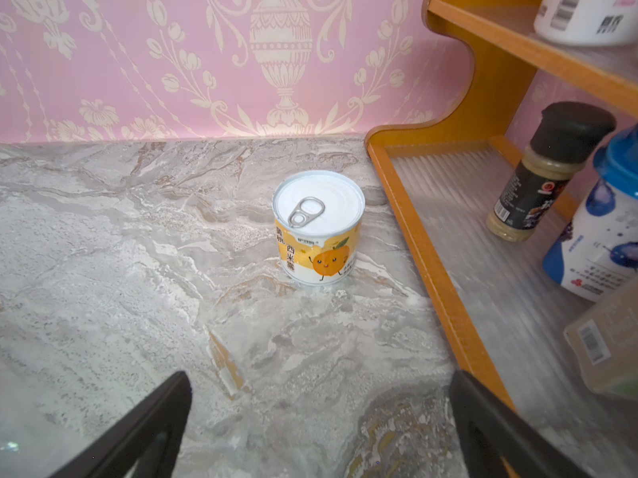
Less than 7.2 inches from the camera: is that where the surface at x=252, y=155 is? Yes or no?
No
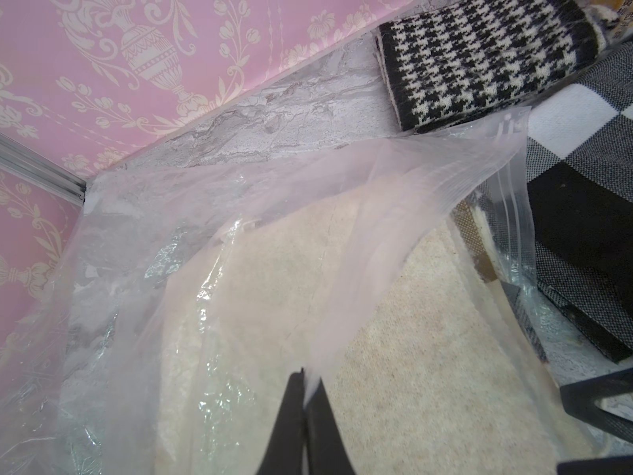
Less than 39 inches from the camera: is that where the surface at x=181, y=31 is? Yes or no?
Yes
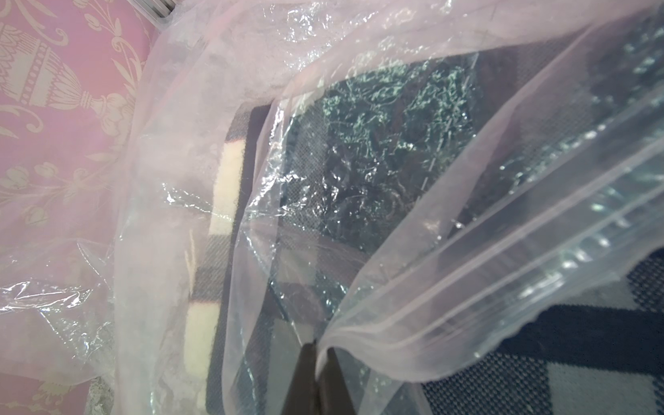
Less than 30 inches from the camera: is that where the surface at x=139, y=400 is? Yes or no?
Yes
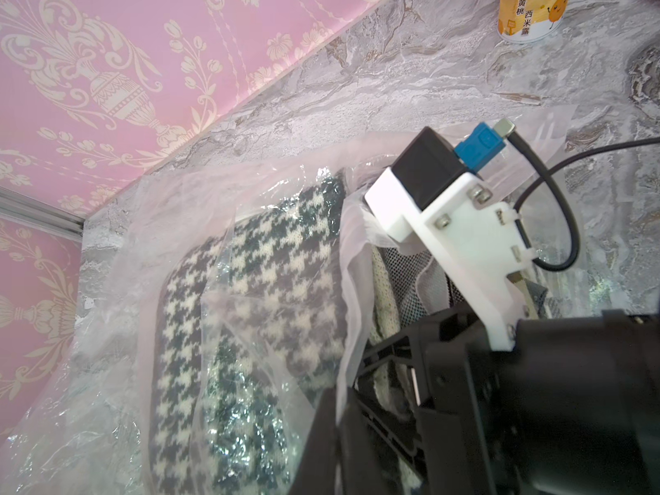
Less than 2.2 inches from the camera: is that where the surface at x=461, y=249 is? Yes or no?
No
